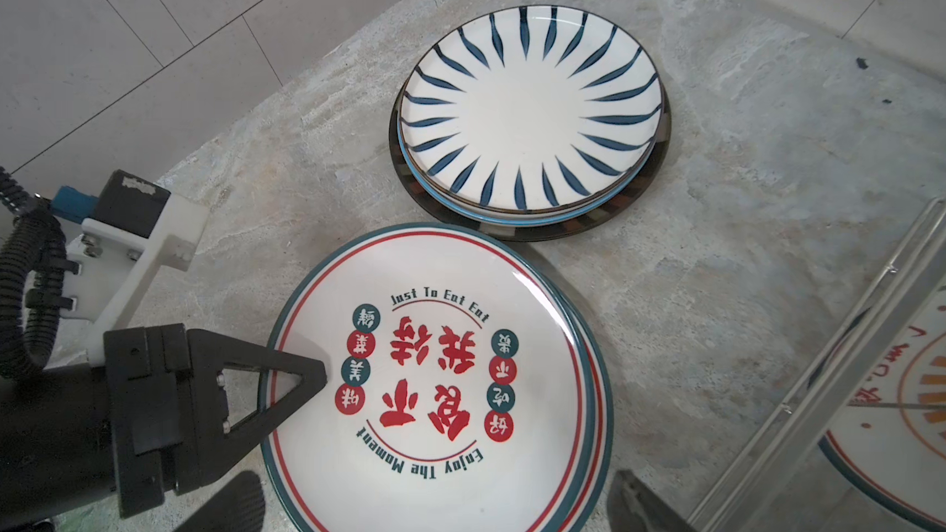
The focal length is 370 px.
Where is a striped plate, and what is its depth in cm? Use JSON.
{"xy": [530, 108], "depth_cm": 30.7}
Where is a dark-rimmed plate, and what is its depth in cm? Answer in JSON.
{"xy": [631, 199], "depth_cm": 26.5}
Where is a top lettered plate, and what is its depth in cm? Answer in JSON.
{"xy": [431, 383], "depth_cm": 24.2}
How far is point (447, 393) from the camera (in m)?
0.240
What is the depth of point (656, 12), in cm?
36.1
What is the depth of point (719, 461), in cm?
22.2
